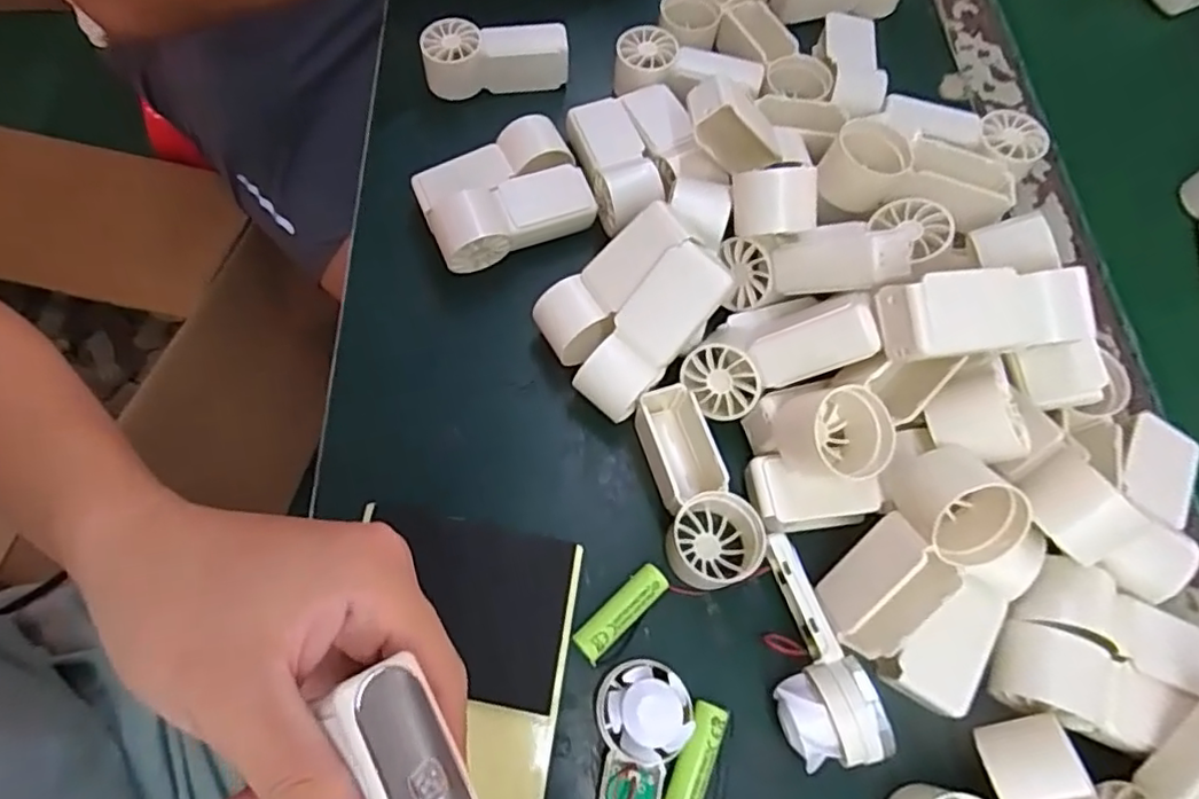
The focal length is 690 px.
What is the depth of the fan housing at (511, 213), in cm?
40.4
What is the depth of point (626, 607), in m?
0.312
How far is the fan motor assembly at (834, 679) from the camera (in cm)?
30.5
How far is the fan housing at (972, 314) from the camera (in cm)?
29.6
